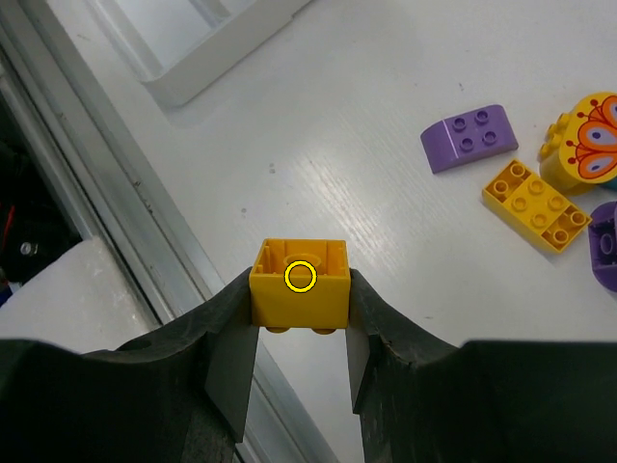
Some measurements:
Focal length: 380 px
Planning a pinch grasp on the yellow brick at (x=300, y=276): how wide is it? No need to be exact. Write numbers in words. Three centimetres
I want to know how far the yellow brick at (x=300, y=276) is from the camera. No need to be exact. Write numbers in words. Twelve centimetres
